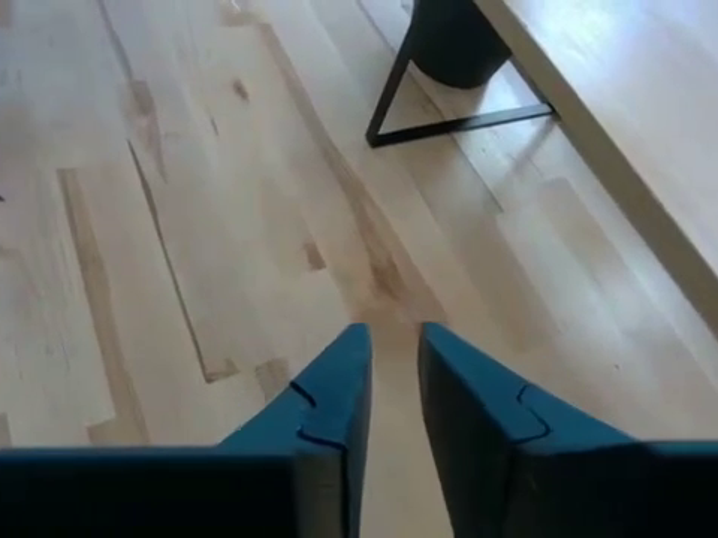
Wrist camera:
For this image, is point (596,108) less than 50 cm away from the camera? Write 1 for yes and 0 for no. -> 1
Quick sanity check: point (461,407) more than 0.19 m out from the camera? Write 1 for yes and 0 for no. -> 0
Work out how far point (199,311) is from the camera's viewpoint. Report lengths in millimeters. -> 268 mm
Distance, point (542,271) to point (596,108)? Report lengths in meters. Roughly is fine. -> 0.16 m
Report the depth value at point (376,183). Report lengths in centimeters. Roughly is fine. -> 34 cm
